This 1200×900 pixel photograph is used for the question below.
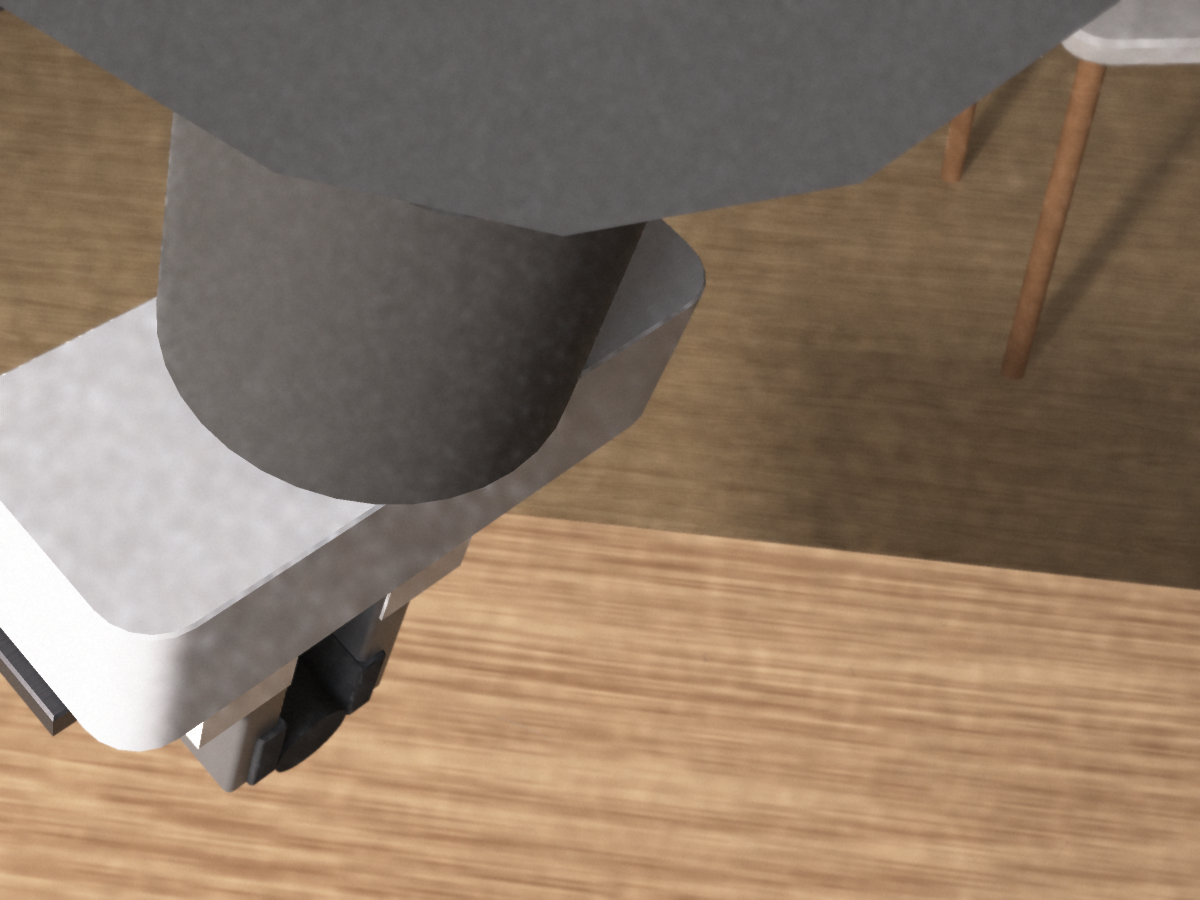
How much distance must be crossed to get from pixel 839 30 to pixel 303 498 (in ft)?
0.437

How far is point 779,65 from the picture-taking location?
0.357 ft

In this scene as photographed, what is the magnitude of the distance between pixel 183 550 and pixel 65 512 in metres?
0.016

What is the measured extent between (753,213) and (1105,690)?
1508 mm

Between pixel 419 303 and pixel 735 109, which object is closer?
pixel 735 109

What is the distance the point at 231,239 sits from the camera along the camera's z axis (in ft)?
0.625

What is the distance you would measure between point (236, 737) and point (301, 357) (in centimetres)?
12.6

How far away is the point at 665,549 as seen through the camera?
757 millimetres

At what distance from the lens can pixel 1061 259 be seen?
6.877 feet

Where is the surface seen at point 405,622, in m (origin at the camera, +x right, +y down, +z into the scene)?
(-0.086, 0.076, 0.727)

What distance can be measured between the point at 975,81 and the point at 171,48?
0.196 ft

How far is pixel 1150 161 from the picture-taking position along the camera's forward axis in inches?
88.21

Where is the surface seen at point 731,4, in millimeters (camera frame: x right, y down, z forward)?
(9, -29, 107)

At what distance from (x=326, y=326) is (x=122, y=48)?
2.70 inches

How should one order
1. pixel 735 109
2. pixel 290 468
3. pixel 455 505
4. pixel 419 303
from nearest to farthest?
pixel 735 109 → pixel 419 303 → pixel 290 468 → pixel 455 505

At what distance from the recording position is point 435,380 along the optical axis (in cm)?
20.0

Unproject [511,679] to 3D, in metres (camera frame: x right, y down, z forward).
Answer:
(-0.038, 0.098, 0.706)

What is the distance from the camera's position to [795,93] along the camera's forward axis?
0.361ft

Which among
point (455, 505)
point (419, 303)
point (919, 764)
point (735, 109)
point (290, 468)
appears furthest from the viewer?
point (919, 764)

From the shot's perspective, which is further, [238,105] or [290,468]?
[290,468]

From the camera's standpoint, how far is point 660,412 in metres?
1.901

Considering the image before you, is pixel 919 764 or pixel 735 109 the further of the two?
pixel 919 764

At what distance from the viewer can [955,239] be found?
2122 mm
